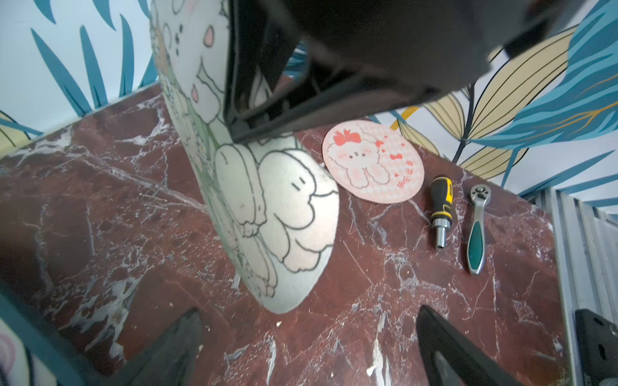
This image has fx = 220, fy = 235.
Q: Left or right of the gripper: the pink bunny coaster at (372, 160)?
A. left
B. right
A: B
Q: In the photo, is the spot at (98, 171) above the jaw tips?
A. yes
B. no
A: A
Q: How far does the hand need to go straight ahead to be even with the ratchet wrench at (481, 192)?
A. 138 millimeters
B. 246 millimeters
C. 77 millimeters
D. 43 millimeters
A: B
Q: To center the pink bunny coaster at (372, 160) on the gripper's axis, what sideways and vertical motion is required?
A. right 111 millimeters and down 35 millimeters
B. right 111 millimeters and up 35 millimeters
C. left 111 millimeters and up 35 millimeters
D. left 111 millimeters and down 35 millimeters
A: A
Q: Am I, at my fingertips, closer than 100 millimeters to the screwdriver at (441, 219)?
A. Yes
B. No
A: B
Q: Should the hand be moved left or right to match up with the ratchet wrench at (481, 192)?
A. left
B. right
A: B
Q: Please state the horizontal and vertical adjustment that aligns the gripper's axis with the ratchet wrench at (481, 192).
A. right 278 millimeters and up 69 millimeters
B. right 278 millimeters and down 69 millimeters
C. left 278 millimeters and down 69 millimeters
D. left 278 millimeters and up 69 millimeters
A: B
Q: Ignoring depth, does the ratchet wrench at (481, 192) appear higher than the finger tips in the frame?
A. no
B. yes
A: B
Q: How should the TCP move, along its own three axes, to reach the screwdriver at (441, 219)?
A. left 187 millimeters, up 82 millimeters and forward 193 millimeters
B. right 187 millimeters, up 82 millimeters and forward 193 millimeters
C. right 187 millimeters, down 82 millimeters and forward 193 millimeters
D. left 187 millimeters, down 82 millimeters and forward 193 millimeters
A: C
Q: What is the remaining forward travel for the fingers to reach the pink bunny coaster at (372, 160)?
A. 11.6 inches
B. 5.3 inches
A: A
